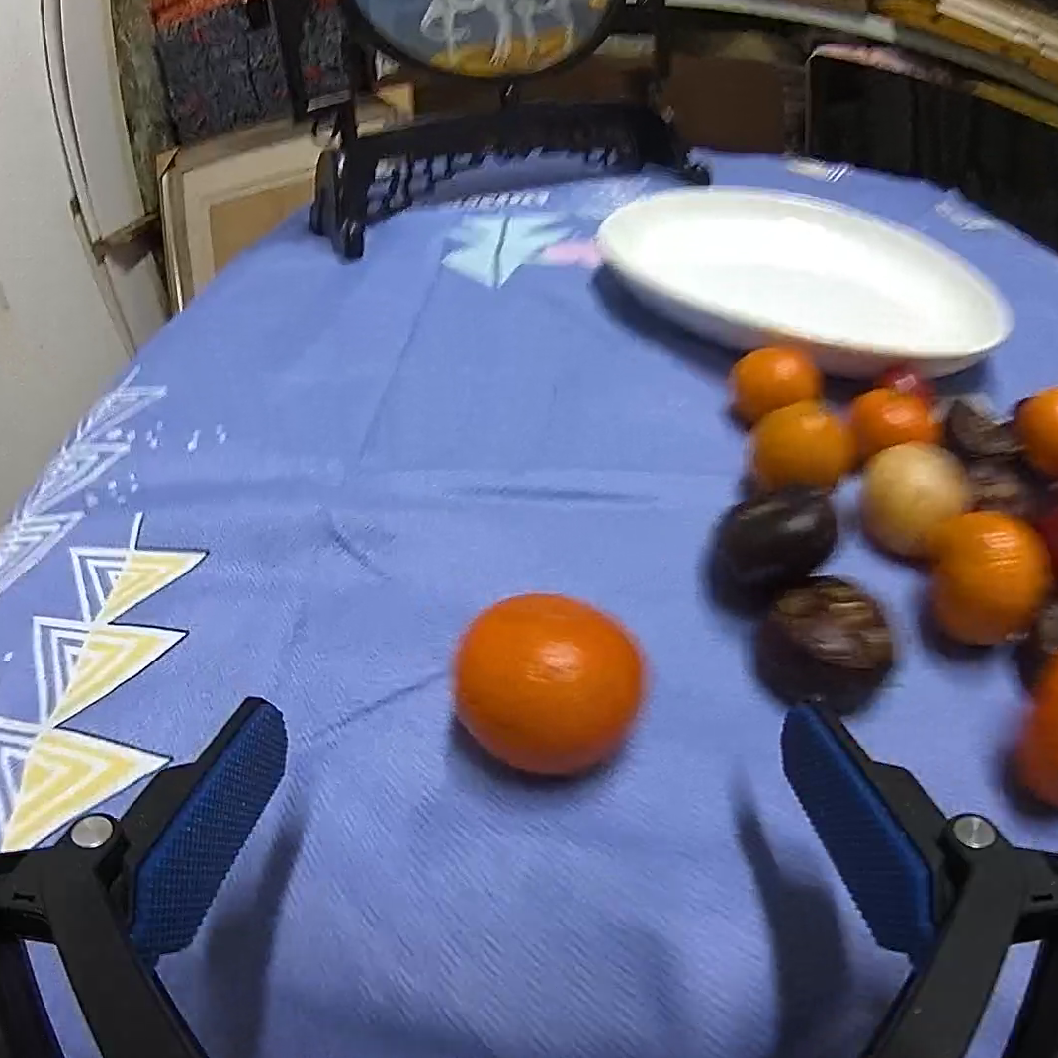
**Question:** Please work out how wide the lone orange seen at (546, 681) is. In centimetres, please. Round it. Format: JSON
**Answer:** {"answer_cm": 4}

